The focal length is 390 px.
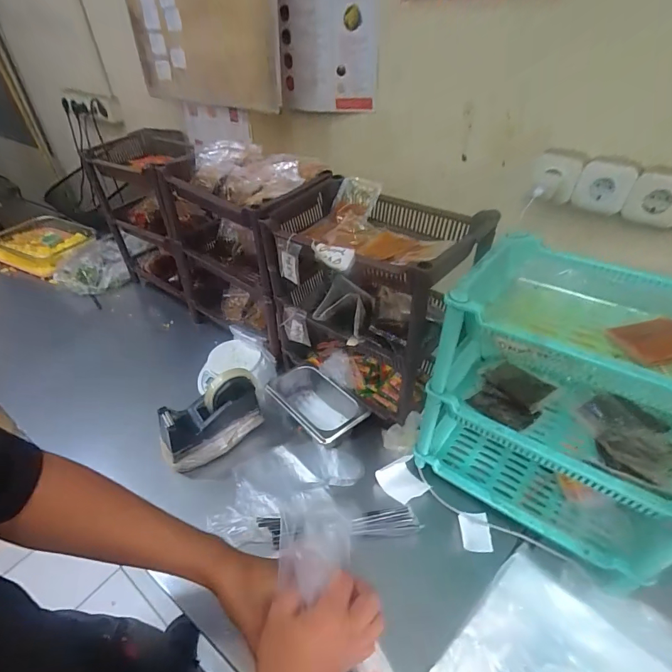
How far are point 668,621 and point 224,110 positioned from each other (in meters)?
1.463

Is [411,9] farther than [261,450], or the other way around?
[411,9]

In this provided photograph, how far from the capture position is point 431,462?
0.574 m

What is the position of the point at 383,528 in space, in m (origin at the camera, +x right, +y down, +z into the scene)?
(0.066, 0.275, 0.544)

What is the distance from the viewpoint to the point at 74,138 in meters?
2.156

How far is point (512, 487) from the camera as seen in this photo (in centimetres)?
59.2

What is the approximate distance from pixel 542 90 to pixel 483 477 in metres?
0.624

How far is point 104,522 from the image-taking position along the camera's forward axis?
359 mm

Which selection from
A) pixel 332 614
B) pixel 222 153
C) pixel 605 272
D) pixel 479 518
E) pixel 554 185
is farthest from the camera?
pixel 222 153

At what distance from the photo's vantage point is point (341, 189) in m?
0.690

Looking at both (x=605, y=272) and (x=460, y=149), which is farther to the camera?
(x=460, y=149)

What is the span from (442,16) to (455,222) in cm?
47.1

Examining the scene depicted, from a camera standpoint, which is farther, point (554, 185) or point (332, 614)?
point (554, 185)

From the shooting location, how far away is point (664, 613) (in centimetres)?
46.0

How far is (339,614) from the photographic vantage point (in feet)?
1.142

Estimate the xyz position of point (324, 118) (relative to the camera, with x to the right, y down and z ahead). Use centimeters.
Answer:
(-3.6, -55.7, 105.8)

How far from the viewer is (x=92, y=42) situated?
6.386 ft

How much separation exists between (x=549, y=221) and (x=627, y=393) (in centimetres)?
50.9

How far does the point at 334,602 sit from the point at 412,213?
0.532 meters

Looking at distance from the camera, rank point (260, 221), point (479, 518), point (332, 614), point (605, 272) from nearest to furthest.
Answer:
point (332, 614) < point (605, 272) < point (479, 518) < point (260, 221)

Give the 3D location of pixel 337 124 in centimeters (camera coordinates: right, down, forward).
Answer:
(-0.1, -54.1, 105.8)

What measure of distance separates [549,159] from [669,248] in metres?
0.242

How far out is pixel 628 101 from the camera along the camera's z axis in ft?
2.074
